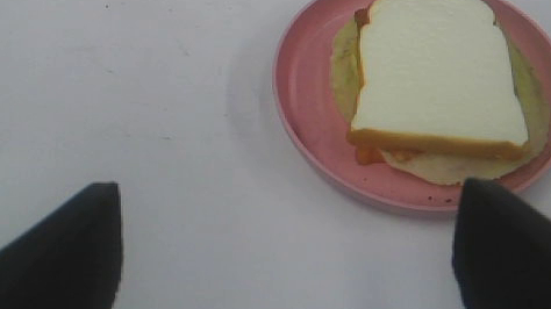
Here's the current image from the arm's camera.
For the pink plate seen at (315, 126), what's the left/right correction for the gripper? From here, 1.0 in to the right.
How far left or right should I steer the arm to line up with the sandwich? Estimate: 4.1 in to the right.
Estimate how much forward motion is left before the fingertips draw even with the pink plate. The pink plate is 10.6 in ahead.
